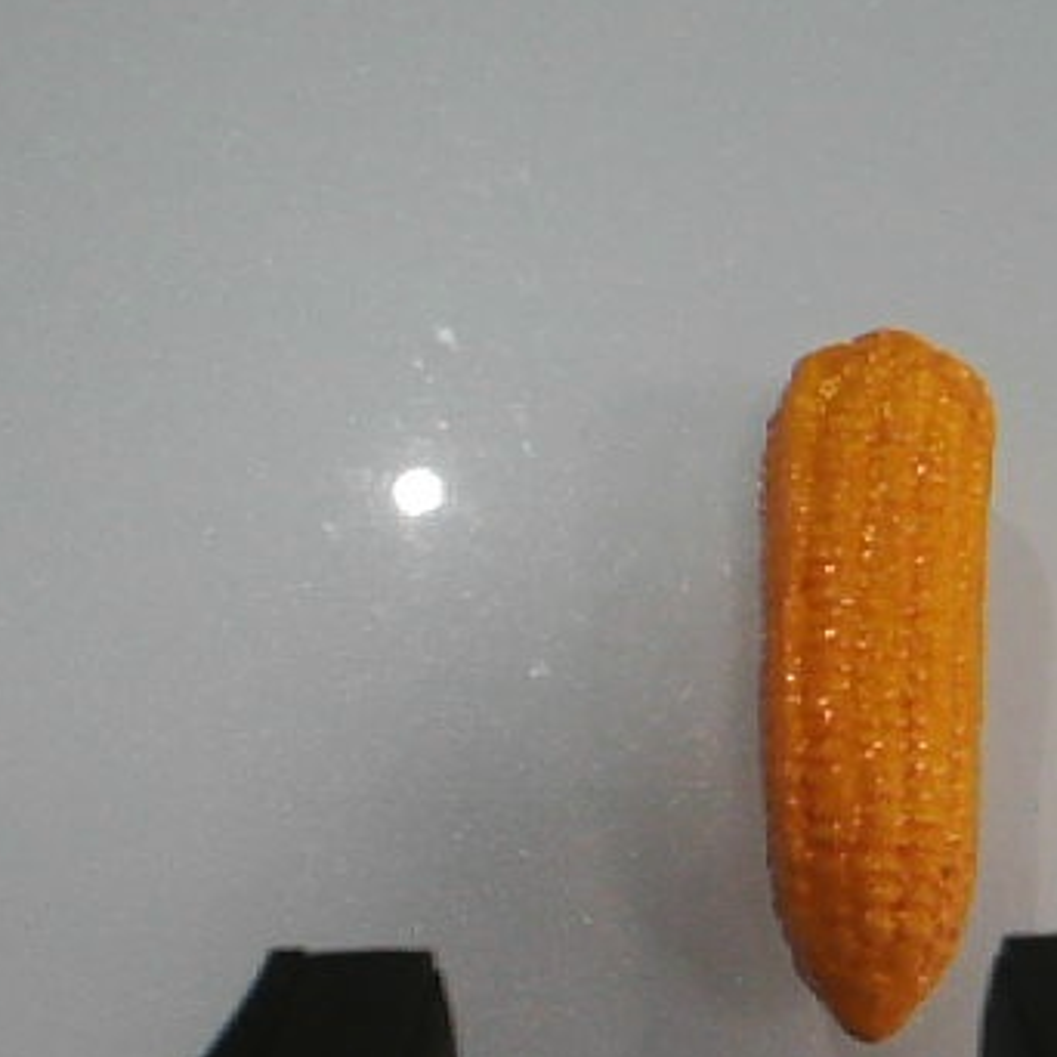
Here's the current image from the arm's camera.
the corn at (879, 721) width - 4.0 cm
the corn at (879, 721) longest dimension - 13.3 cm
depth of the corn at (879, 721) - 26.4 cm
